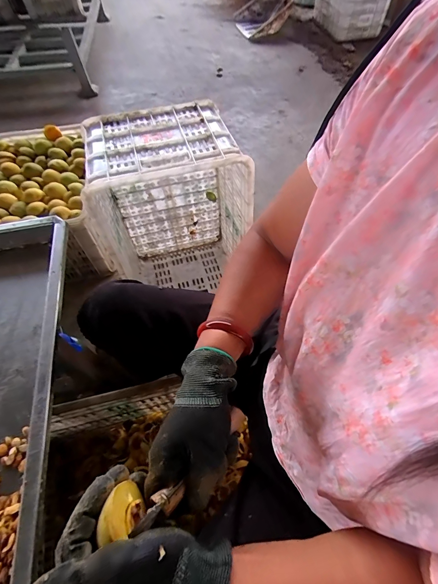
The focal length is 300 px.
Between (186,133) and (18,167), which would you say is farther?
(18,167)

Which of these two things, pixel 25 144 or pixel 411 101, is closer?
pixel 411 101

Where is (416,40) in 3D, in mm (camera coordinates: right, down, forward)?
(131, -166, 200)

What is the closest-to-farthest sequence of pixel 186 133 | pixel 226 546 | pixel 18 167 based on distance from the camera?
1. pixel 226 546
2. pixel 186 133
3. pixel 18 167

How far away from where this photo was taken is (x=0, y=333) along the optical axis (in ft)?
1.843

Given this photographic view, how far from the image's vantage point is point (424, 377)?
0.189 metres

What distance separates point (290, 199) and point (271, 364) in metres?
0.223

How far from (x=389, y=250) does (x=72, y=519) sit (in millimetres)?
304

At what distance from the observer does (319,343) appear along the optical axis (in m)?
0.288

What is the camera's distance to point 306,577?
8.74 inches

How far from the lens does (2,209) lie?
956 mm

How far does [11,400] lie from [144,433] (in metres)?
0.320

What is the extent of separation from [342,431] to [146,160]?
61.1cm

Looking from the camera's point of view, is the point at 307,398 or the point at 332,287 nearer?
the point at 332,287

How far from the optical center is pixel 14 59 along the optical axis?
1.861m

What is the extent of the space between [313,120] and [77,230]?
142.9cm

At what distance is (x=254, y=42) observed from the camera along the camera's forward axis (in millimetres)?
2220

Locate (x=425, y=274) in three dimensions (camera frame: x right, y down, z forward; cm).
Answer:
(13.3, -1.1, 18.9)

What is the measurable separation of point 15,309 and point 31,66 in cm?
199.9

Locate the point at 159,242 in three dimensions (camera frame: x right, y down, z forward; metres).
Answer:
(-0.207, -0.173, 1.099)

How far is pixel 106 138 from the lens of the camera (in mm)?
707

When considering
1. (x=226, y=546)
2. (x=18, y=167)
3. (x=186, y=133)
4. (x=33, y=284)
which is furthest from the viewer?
(x=18, y=167)

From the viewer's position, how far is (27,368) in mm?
520
